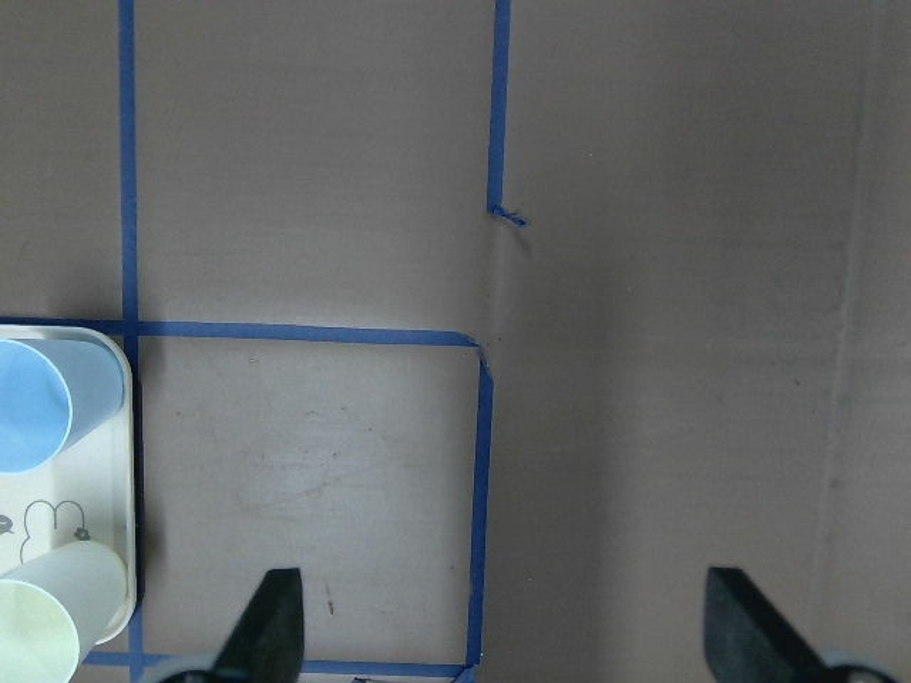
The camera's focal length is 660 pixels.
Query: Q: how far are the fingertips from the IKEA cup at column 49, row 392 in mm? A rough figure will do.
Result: 404 millimetres.
